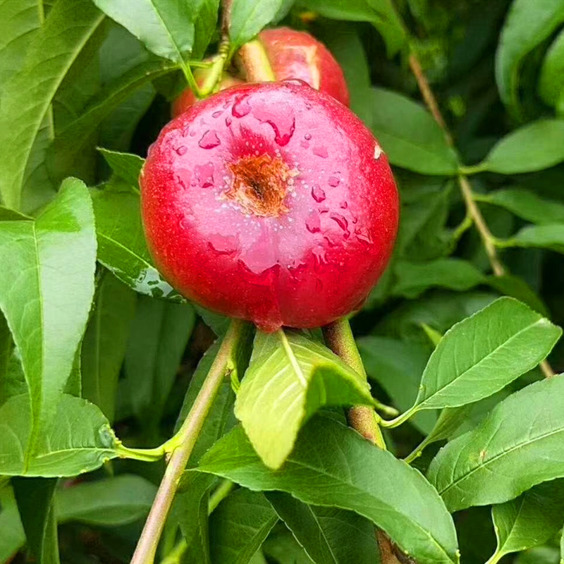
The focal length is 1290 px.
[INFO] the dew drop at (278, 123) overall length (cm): 1.2
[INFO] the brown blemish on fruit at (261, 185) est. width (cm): 1.6
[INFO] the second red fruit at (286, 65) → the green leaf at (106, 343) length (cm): 11.1
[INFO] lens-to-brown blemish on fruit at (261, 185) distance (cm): 32.7
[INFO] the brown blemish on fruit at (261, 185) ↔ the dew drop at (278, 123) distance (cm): 1.6
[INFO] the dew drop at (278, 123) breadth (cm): 0.7
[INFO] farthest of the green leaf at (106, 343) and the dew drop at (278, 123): green leaf
